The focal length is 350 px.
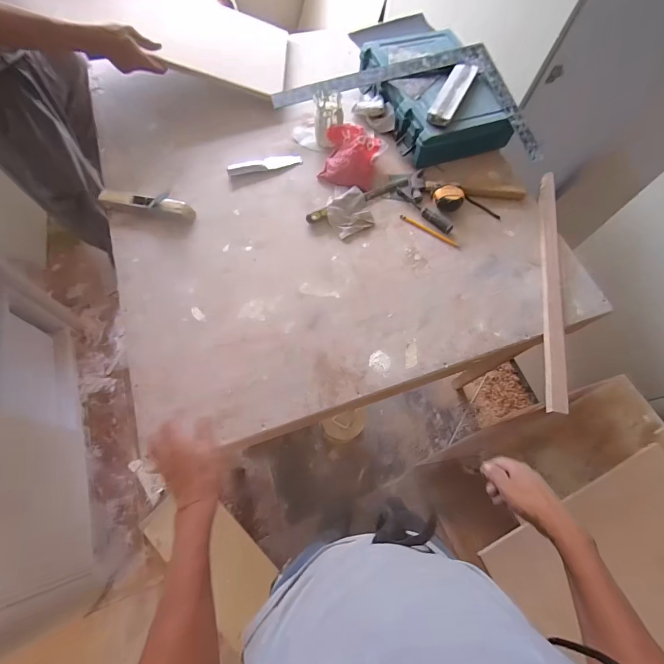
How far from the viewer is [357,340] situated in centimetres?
73.7

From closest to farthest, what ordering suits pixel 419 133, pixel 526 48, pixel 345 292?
pixel 345 292 < pixel 419 133 < pixel 526 48

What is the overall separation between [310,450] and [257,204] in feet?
3.06

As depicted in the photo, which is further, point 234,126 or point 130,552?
point 130,552

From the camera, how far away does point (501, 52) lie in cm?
121.7

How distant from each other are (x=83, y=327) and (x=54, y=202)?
23.16 inches

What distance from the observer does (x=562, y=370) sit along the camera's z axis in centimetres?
71.6

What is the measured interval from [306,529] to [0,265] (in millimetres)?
1385

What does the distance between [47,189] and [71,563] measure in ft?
3.96

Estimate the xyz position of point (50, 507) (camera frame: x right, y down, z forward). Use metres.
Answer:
(-0.918, 0.572, 1.132)

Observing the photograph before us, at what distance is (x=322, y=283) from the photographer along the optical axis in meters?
0.78

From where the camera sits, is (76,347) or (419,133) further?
(76,347)

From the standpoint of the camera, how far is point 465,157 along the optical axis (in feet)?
3.14

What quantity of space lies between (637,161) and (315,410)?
112.2cm

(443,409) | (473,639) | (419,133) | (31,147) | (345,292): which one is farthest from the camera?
(443,409)

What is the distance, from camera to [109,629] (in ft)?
3.68

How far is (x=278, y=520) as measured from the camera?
1262mm

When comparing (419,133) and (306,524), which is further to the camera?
(306,524)

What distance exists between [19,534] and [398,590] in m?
1.30

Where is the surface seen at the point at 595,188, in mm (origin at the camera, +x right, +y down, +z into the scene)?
(853, -463, 1122)

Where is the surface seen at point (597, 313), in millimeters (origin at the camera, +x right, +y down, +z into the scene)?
(603, -41, 787)

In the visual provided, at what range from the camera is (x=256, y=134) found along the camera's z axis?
930 mm

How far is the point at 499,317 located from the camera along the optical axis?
0.78 m
